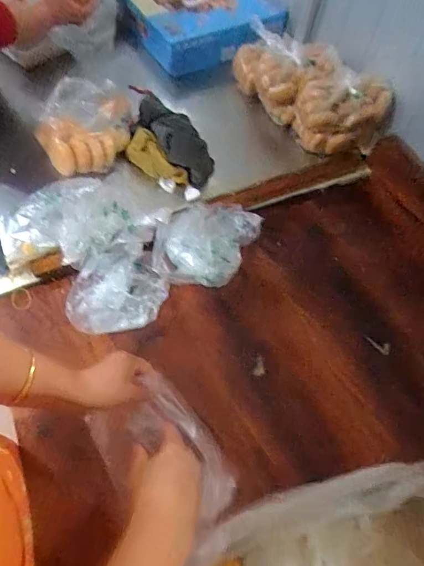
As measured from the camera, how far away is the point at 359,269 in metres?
0.759

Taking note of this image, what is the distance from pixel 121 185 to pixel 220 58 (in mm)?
474

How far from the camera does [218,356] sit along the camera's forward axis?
0.669 meters

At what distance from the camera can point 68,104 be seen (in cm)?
76.0

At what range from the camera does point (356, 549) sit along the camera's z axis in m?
0.453

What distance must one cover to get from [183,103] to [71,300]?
0.704m

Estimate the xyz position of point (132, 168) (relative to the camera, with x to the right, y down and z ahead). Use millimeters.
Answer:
(-171, -247, 831)

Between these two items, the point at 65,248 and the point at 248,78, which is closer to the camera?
the point at 65,248

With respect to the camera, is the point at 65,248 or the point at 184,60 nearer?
the point at 65,248

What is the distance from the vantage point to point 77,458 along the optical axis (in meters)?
0.615

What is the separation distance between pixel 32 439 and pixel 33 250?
1.076ft

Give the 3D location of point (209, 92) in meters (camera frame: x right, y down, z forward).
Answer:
(-0.007, -0.502, 1.018)

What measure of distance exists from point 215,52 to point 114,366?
827 mm

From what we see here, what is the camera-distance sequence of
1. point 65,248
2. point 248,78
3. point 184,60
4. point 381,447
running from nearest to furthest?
point 381,447 → point 65,248 → point 248,78 → point 184,60

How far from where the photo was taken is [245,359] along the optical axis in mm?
669

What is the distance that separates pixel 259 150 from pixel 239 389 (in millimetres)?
683

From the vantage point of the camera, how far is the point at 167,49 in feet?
3.312

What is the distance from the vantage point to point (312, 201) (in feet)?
2.782

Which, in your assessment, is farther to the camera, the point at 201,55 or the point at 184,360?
the point at 201,55

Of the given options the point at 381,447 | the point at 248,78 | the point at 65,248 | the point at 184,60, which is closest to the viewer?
the point at 381,447

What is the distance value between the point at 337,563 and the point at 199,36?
1.056 meters

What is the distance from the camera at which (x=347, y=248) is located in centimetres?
78.0

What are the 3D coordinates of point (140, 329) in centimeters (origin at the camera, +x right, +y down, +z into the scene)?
(-12.5, 8.1, 67.9)
